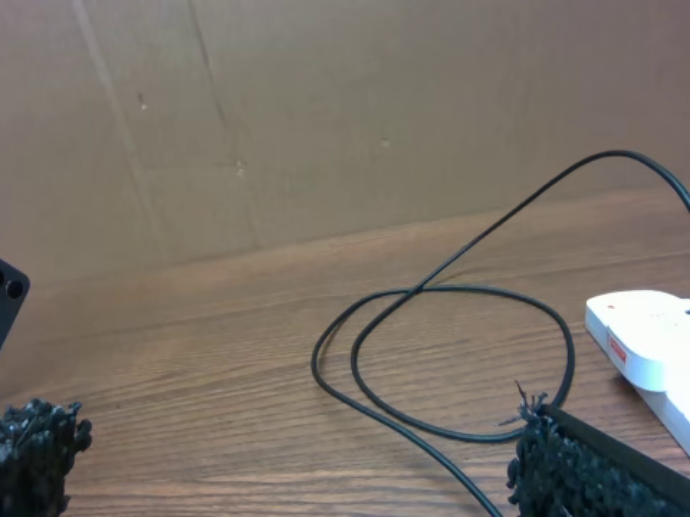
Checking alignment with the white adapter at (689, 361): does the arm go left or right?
Right.
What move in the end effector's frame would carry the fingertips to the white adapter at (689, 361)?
213 mm right, 87 mm down, 137 mm forward.
